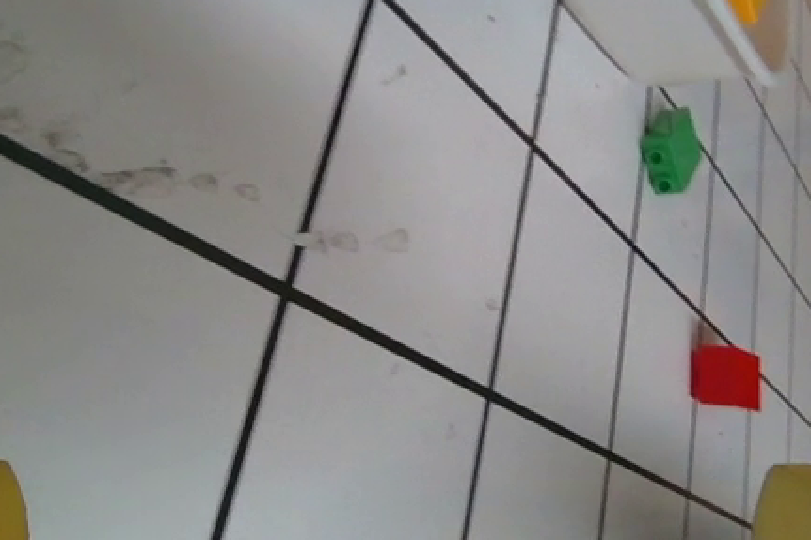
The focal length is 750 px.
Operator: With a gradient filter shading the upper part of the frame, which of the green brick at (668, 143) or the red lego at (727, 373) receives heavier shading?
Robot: The green brick
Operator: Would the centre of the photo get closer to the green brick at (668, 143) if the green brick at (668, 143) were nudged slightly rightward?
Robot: No
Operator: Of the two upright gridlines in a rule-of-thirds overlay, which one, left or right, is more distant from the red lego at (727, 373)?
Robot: Left
